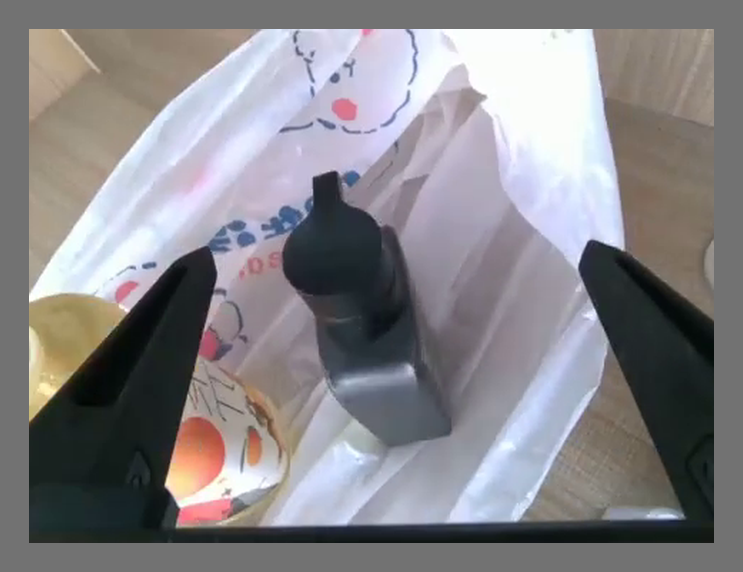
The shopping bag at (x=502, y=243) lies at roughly 10 inches from the camera.
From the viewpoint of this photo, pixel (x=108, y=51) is 18 inches away.
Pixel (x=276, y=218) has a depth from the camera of 9 inches.
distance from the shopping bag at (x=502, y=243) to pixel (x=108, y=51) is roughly 17 inches
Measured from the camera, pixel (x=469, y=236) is 10 inches away.
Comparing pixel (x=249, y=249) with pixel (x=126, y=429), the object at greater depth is pixel (x=249, y=249).
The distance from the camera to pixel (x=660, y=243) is 10 inches.
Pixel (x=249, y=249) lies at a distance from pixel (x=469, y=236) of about 5 inches.
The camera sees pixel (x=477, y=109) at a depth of 10 inches.
